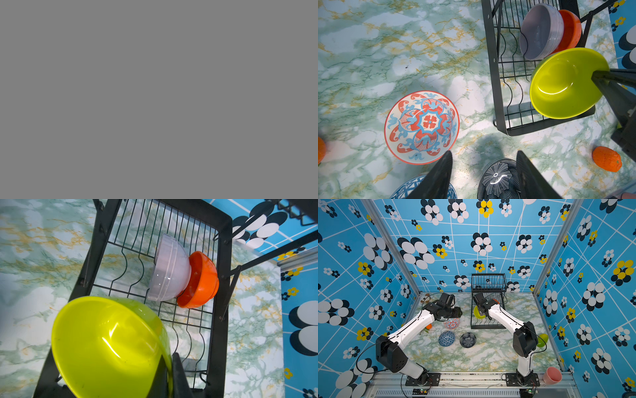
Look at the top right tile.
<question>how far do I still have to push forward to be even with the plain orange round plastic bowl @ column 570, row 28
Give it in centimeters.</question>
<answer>23 centimeters</answer>
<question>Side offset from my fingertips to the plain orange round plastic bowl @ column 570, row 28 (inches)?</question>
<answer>right: 8 inches</answer>
